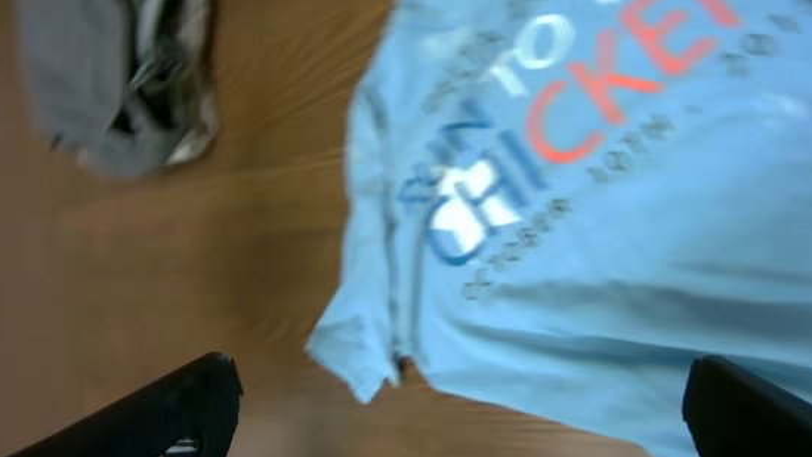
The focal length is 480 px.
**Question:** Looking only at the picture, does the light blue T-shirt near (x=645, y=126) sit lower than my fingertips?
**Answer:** no

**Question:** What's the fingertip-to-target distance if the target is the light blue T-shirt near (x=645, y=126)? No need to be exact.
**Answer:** 27 centimetres

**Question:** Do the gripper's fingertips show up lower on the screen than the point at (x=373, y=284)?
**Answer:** yes

